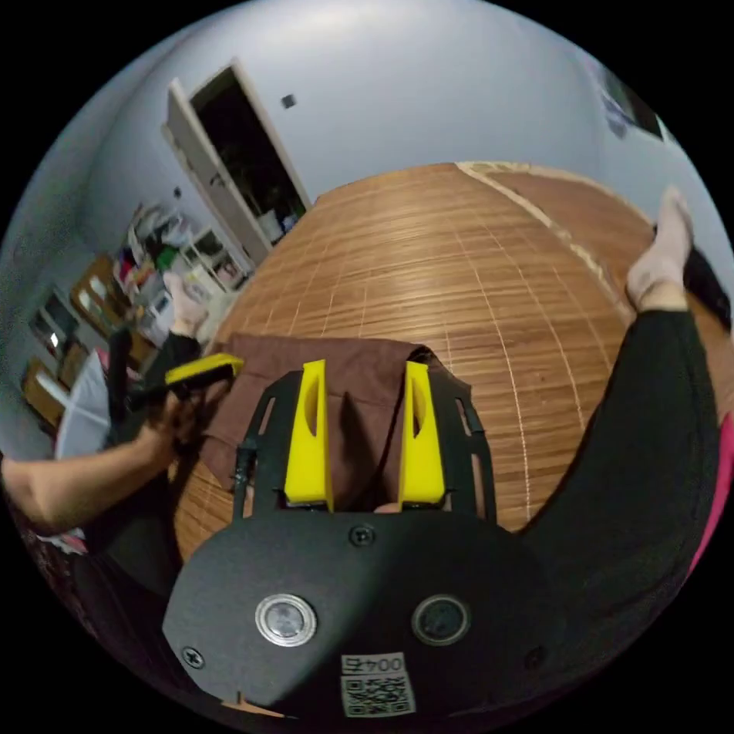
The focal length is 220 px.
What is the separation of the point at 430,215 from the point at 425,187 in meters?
0.340

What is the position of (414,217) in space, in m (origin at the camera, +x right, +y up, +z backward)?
(0.124, 0.391, -0.480)

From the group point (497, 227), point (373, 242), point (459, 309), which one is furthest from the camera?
point (373, 242)

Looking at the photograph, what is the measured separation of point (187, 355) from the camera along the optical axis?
0.527 meters

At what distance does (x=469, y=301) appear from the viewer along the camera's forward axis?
0.889 feet

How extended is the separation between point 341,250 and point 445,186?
0.535m

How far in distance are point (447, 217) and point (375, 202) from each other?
37.4 centimetres

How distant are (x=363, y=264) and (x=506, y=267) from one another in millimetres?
269

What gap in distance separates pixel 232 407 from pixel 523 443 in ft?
1.225

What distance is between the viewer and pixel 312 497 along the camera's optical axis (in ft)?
0.195

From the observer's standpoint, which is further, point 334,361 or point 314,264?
point 314,264

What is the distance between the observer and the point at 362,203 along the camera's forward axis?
0.693 m

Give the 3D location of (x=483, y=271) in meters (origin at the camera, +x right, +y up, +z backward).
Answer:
(0.184, 0.151, -0.293)

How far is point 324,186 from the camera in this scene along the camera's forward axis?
144.0 centimetres

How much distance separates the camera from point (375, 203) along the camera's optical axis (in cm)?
65.1

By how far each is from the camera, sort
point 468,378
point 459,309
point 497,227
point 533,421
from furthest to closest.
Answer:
point 497,227
point 459,309
point 468,378
point 533,421

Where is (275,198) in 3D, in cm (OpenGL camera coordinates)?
(-145.4, 268.6, -264.2)

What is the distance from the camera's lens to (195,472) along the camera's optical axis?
262 millimetres

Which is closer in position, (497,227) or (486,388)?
(486,388)

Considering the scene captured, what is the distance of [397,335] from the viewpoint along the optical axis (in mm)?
281

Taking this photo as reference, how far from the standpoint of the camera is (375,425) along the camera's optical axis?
0.202 m

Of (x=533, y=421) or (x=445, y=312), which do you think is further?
(x=445, y=312)

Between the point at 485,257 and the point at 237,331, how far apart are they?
0.520 m
